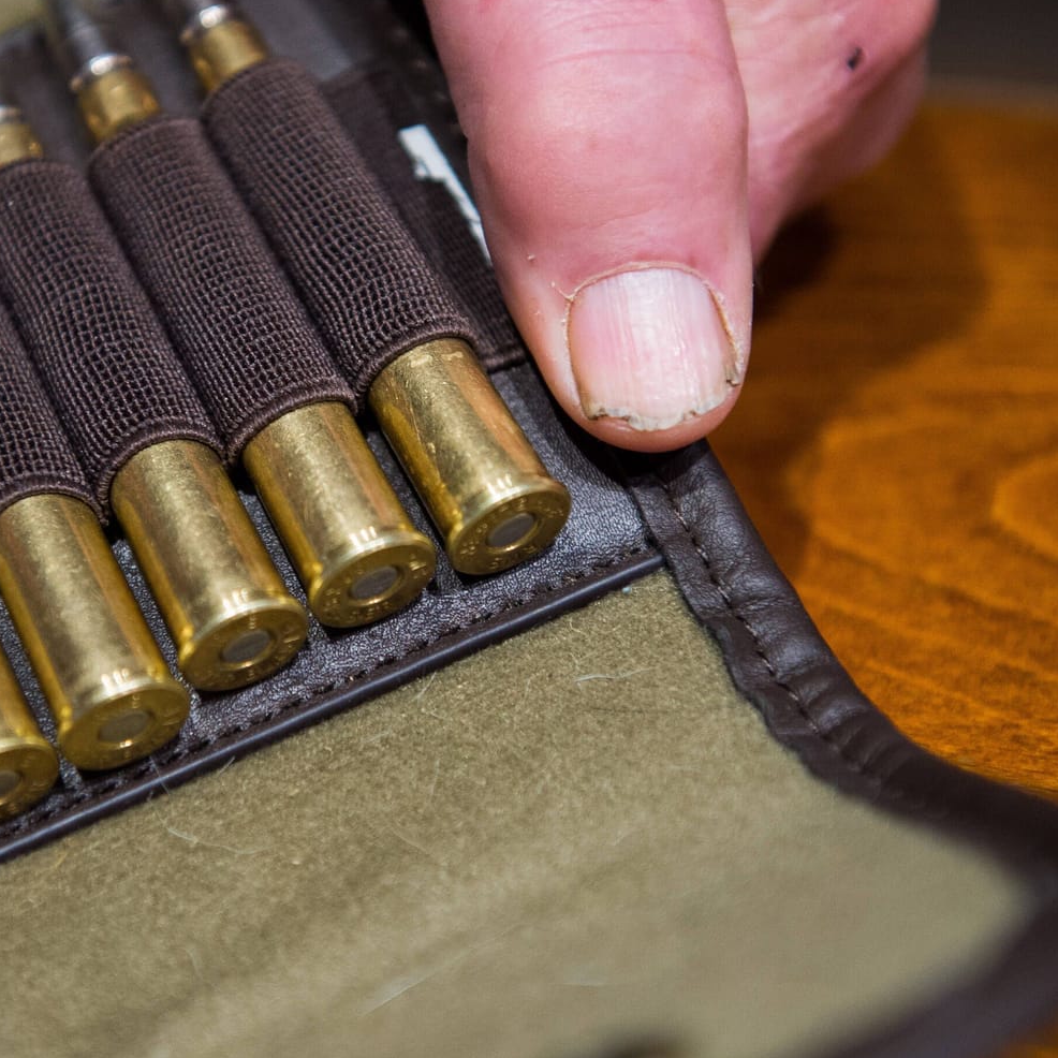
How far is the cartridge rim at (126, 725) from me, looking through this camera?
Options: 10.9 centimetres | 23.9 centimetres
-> 23.9 centimetres
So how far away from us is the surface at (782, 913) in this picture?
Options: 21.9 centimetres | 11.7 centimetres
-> 21.9 centimetres
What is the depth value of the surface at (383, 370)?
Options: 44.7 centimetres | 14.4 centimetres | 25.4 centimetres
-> 25.4 centimetres
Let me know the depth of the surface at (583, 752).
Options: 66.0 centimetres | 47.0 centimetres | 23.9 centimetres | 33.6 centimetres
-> 23.9 centimetres
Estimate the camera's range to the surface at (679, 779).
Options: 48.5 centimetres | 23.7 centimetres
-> 23.7 centimetres
